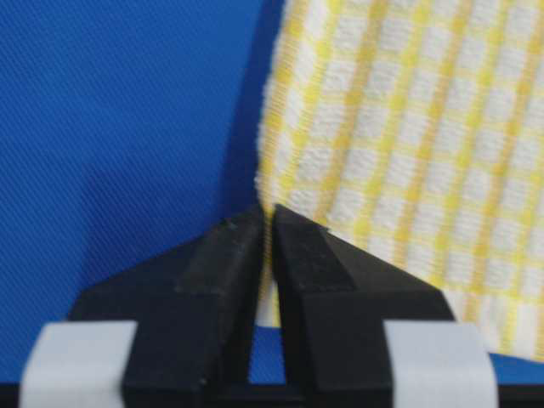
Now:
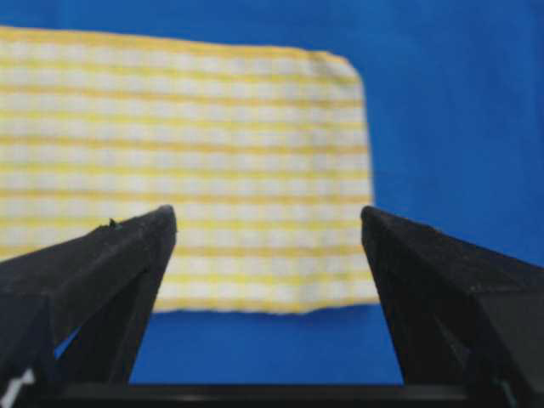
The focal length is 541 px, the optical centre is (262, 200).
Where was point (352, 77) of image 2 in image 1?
out of view
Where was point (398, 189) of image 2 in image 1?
out of view
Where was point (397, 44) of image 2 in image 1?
out of view
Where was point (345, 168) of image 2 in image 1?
out of view
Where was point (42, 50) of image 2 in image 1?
out of view
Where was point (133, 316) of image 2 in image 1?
on the gripper
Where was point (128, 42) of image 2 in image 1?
out of view
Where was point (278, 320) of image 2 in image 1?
out of view
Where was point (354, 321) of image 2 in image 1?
out of view
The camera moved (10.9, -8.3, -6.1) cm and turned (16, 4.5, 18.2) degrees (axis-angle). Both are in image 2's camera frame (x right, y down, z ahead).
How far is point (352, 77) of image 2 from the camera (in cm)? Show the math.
Same point in image 1: out of view, so can't triangulate
Estimated depth ≈ 29.3 cm
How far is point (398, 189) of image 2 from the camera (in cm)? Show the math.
Same point in image 1: out of view, so can't triangulate
Estimated depth ≈ 28.8 cm
